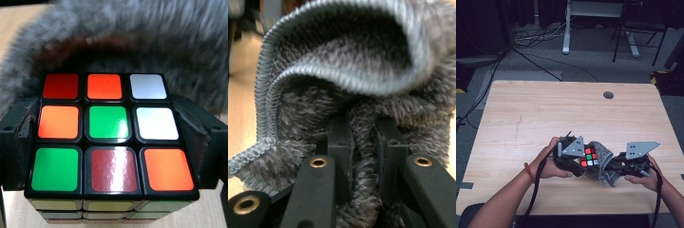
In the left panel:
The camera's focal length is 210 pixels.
the cube at column 111, row 138 how wide
Give it in mm. Return JSON.
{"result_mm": 19}
Please tell me the depth of the cube at column 111, row 138 as seen from the camera. Give it in mm. Return JSON.
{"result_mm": 84}
